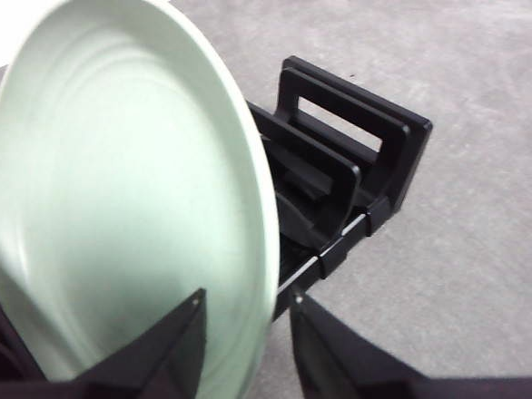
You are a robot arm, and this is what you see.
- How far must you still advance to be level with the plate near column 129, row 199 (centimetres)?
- About 6.6 cm.
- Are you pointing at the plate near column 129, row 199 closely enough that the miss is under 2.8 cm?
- No.
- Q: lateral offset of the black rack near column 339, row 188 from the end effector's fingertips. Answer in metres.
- Estimate: 0.054 m to the right.
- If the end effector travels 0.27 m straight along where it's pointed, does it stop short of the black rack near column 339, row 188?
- No.
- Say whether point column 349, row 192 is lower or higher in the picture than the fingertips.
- Point column 349, row 192 is higher in the picture.
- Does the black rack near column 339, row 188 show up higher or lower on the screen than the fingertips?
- The black rack near column 339, row 188 is higher in the frame.
